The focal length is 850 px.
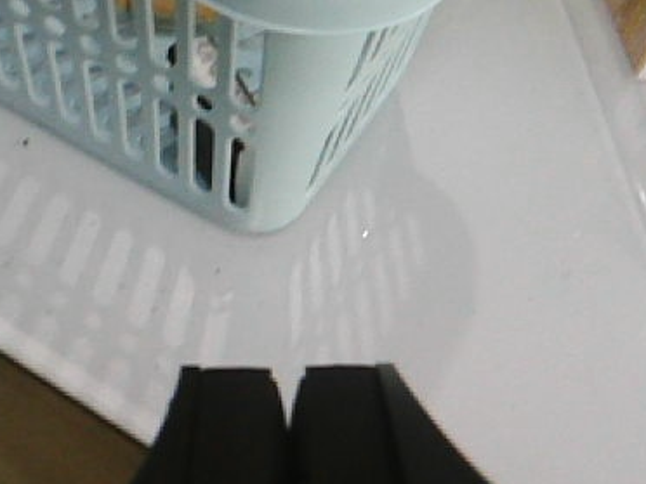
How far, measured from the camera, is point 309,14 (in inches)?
10.39

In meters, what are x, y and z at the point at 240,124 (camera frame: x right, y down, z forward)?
(-0.034, -0.049, 0.353)

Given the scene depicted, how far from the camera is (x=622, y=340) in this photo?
1.420ft

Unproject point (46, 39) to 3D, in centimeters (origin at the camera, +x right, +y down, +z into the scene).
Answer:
(-12.2, -9.0, 36.9)

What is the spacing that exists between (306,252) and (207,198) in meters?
0.058

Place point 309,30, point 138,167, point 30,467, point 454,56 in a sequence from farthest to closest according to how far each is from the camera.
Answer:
point 30,467, point 454,56, point 138,167, point 309,30

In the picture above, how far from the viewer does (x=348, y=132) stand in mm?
427

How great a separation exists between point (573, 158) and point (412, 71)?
0.349 feet

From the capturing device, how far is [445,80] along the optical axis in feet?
1.701

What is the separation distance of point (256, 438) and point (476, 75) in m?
0.457

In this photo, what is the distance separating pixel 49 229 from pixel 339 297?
0.145 m

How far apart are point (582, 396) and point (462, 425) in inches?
2.43

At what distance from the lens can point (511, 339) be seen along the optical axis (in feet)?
1.386

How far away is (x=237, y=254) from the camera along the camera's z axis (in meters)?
0.423

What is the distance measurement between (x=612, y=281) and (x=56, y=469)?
86.9 centimetres

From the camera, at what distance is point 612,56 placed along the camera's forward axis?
1.812 ft

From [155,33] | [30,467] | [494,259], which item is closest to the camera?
[155,33]

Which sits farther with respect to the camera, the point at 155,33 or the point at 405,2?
the point at 155,33

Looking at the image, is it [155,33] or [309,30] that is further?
[155,33]

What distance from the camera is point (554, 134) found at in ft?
1.662

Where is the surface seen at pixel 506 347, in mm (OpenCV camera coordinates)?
(87, 50, 419)

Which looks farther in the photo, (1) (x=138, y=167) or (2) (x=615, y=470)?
(1) (x=138, y=167)

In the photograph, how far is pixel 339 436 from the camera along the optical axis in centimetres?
9.8
